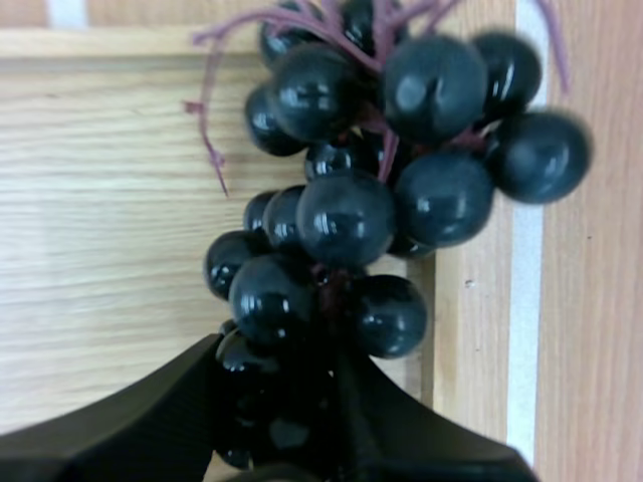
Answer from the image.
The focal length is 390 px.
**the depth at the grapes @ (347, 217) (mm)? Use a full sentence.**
The grapes @ (347, 217) has a depth from the camera of 78 mm.

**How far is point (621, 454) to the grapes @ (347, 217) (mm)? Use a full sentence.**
The distance from point (621, 454) to the grapes @ (347, 217) is 179 mm.

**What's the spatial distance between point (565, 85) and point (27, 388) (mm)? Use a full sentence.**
The Euclidean distance from point (565, 85) to point (27, 388) measures 230 mm.

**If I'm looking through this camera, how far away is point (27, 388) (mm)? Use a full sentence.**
From where the picture was taken, point (27, 388) is about 146 mm away.

